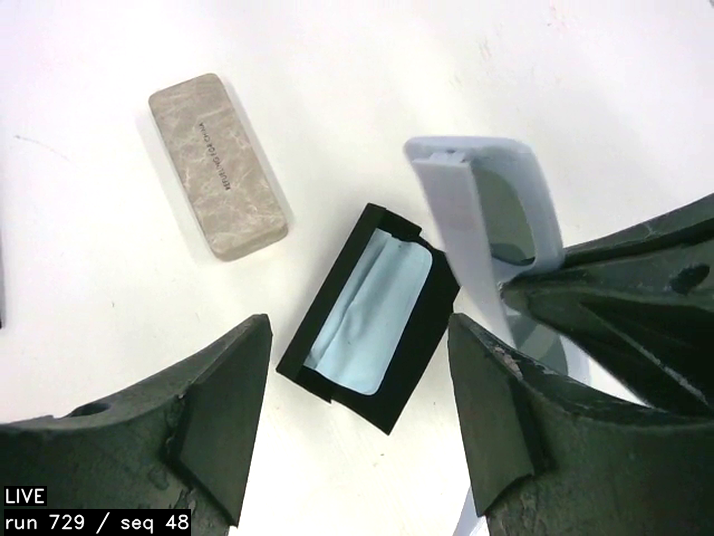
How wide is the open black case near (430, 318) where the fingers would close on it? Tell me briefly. Approximately 10.4 cm.
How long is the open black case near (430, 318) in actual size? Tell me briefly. Roughly 15.9 cm.
